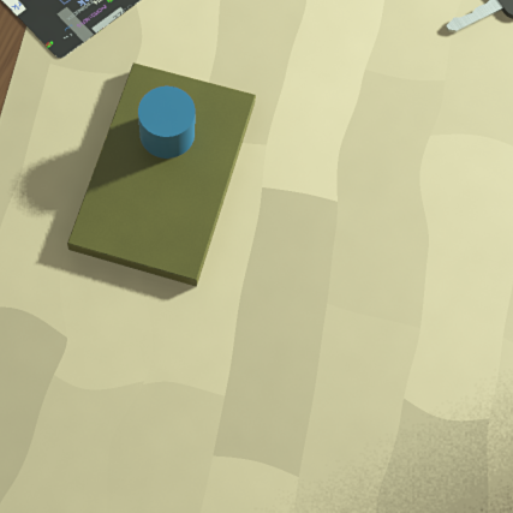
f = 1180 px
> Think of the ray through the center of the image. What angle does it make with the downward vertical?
about 21 deg
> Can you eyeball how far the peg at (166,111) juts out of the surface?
about 0.02 metres
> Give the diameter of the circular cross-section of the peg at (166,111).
about 0.03 metres
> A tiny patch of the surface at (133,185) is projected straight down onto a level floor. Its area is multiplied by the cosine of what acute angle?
about 0 deg
